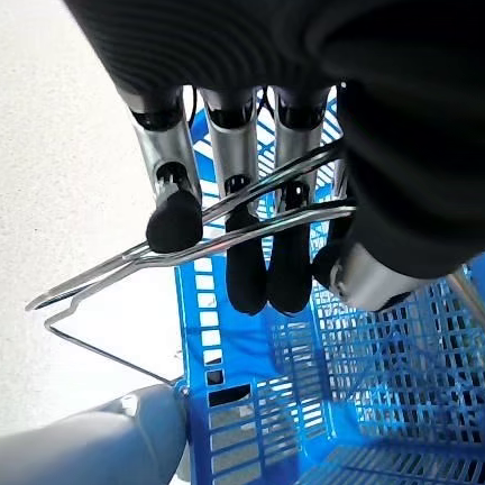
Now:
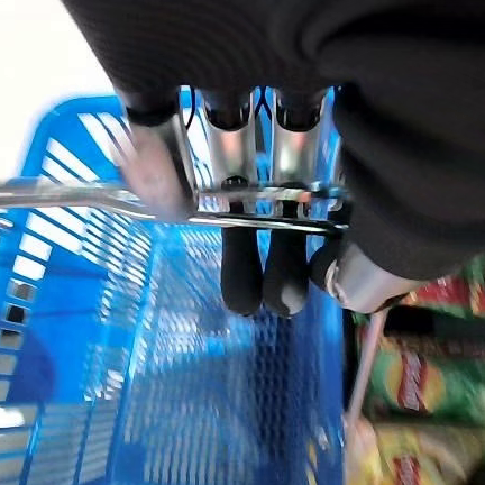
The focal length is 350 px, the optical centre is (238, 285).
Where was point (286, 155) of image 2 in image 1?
moved
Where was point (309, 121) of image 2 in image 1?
on the gripper
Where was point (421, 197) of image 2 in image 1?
on the gripper
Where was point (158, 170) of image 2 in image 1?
moved
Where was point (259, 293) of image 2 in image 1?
on the gripper
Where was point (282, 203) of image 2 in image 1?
moved
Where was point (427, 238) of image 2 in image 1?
on the gripper
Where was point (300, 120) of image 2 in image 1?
on the gripper
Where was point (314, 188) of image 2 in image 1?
moved
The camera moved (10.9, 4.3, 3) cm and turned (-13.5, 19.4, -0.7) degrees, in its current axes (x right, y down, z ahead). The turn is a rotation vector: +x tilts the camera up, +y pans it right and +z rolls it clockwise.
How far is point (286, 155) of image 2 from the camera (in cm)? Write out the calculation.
Same point in image 1: it moved, so can't triangulate
Depth ≈ 11.6 cm
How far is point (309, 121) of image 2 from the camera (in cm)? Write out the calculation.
Same point in image 1: it moves with the camera, so can't triangulate
Depth ≈ 10.7 cm
